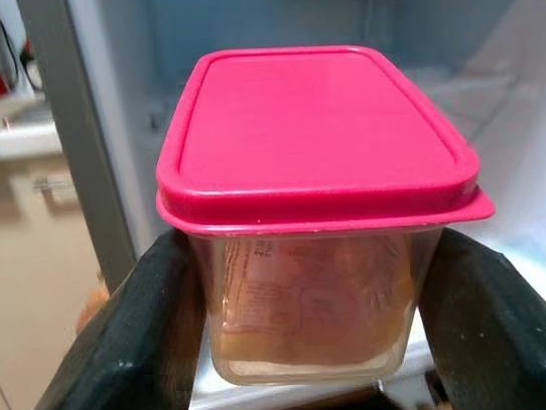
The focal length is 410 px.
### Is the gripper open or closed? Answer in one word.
Open

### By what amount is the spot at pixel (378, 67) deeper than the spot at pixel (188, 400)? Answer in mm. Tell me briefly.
By about 37 mm.

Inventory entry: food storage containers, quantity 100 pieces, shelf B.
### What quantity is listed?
The listed quantity is 100 pieces.

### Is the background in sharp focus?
No, the background looks soft and somewhat blurry.

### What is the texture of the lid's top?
The top of the lid is mostly smooth and plain, with a raised border.

